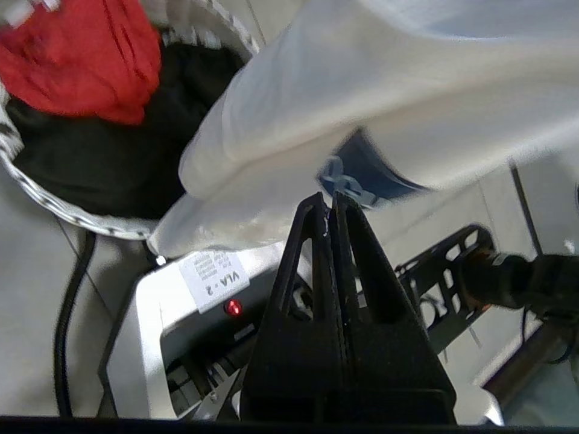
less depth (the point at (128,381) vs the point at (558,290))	The point at (558,290).
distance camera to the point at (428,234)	1359 mm.
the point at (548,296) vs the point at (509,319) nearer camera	The point at (548,296).
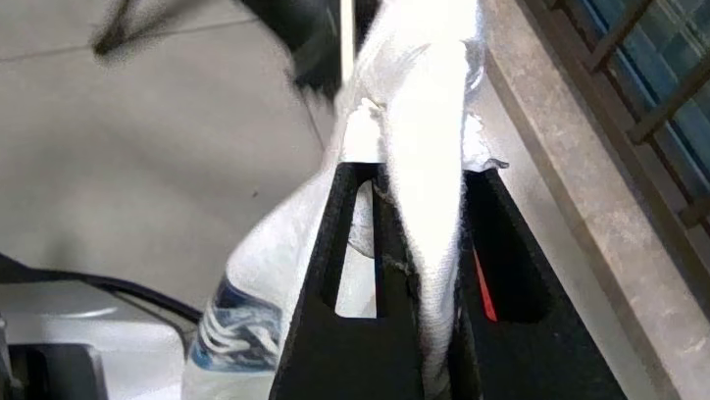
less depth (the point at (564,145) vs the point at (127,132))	The point at (564,145).
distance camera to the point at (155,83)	1227 mm.
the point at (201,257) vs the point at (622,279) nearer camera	The point at (622,279).
